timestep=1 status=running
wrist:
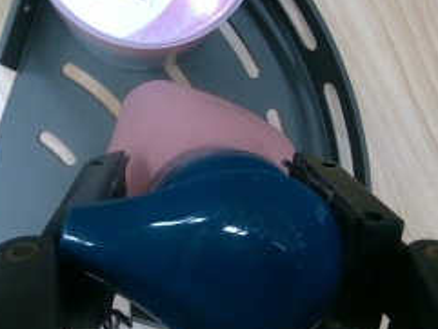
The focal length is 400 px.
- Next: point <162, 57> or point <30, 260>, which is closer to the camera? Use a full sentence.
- For point <162, 57> versus point <30, 260>, closer to the camera is point <30, 260>.
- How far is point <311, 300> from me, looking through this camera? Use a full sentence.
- Looking through the camera, point <311, 300> is about 75 millimetres away.
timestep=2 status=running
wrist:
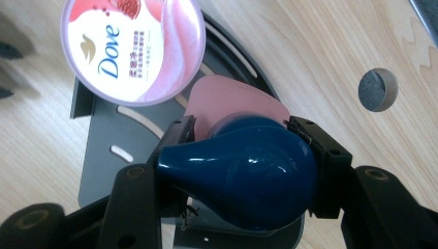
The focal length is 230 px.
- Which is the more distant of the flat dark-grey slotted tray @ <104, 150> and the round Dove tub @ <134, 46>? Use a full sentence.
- Between the flat dark-grey slotted tray @ <104, 150> and the round Dove tub @ <134, 46>, the one lying at greater depth is the flat dark-grey slotted tray.
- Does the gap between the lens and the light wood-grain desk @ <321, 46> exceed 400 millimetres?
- no
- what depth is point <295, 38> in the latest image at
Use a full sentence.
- Point <295, 38> in the latest image appears at a camera distance of 238 millimetres.
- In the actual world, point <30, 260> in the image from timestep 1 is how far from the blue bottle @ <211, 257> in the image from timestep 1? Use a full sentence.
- A straight line from point <30, 260> in the image from timestep 1 to the blue bottle @ <211, 257> in the image from timestep 1 would be 32 millimetres long.
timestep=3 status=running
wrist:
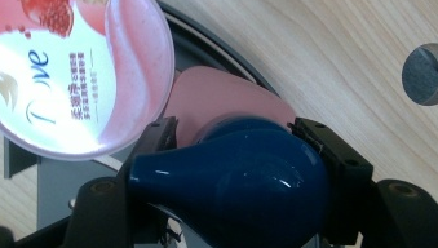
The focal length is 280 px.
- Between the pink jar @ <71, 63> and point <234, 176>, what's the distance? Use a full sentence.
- Measured point to point, the pink jar @ <71, 63> and point <234, 176> are 102 millimetres apart.
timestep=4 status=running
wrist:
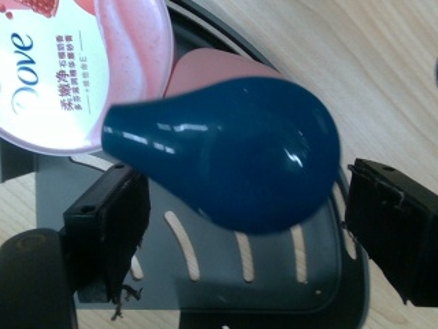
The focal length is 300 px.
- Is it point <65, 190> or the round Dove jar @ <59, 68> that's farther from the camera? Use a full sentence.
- Of the pair point <65, 190> and the round Dove jar @ <59, 68>, the one farther out is point <65, 190>.
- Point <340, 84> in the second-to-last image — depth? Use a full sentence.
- As far as I can tell, point <340, 84> in the second-to-last image is 224 millimetres from the camera.
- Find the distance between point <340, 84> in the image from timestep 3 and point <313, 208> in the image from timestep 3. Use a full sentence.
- Going straight from point <340, 84> in the image from timestep 3 to point <313, 208> in the image from timestep 3 covers 175 millimetres.
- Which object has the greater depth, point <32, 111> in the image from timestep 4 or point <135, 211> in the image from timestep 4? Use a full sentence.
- Between point <135, 211> in the image from timestep 4 and point <32, 111> in the image from timestep 4, the one that lies farther from the camera is point <32, 111> in the image from timestep 4.
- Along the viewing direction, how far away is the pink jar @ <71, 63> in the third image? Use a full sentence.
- The estimated depth of the pink jar @ <71, 63> in the third image from the camera is 129 millimetres.
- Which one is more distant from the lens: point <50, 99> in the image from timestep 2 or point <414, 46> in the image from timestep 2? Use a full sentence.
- Of point <50, 99> in the image from timestep 2 and point <414, 46> in the image from timestep 2, the one farther from the camera is point <414, 46> in the image from timestep 2.
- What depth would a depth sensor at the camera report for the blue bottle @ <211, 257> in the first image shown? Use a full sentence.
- The distance from the camera to the blue bottle @ <211, 257> in the first image shown is 70 millimetres.
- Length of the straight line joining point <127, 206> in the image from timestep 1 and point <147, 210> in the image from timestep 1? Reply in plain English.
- Straight-line distance, point <127, 206> in the image from timestep 1 to point <147, 210> in the image from timestep 1: 4 millimetres.
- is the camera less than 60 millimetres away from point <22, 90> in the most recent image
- no
